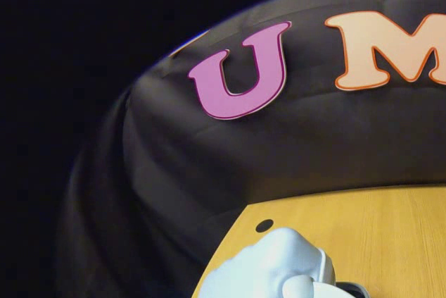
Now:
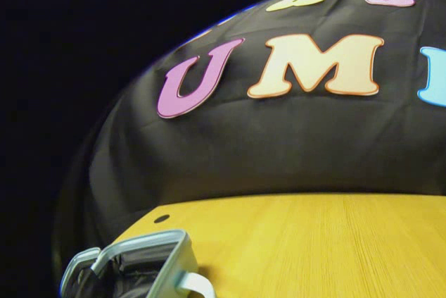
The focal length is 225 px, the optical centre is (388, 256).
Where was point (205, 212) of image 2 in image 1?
[319, 216]
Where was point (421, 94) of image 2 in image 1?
out of view
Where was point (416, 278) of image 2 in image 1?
out of view
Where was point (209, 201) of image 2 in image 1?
[314, 198]
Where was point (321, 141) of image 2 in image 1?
[436, 135]
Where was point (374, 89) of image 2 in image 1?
out of view
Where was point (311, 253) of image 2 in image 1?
out of view
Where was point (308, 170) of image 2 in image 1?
[423, 164]
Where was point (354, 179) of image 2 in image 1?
out of view
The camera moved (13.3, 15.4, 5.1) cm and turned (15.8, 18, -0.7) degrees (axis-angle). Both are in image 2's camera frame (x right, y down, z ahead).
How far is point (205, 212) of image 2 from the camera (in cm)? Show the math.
Match in image 1: (319, 216)
Lens distortion: too large to triangulate
Depth ≈ 43.4 cm
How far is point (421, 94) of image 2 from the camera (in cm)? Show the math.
Match in image 1: out of view, so can't triangulate
Depth ≈ 46.9 cm
